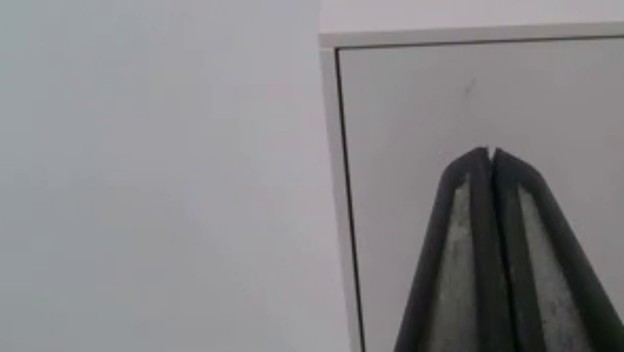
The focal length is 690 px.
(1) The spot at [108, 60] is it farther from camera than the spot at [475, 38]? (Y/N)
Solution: Y
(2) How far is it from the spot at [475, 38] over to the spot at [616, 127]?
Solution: 133 millimetres
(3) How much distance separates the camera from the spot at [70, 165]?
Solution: 870 millimetres
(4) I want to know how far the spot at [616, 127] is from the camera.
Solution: 474 millimetres
